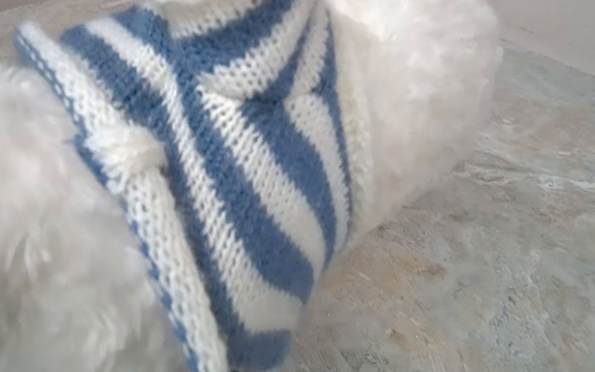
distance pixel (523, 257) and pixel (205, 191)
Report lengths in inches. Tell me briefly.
Pixel (523, 257) and pixel (205, 191) sit about 13.6 inches from each other.
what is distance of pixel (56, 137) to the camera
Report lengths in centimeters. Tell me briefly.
The range from the camera to pixel (56, 137) is 7.9 centimeters.
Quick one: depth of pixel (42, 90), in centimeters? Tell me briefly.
The distance from the camera to pixel (42, 90) is 8.1 centimeters.
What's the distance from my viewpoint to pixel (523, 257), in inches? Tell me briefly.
From the lens, pixel (523, 257) is about 15.1 inches away.
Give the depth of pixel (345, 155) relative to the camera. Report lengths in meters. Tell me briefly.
In camera coordinates, pixel (345, 155) has a depth of 0.119 meters.
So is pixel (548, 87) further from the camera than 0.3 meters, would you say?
yes
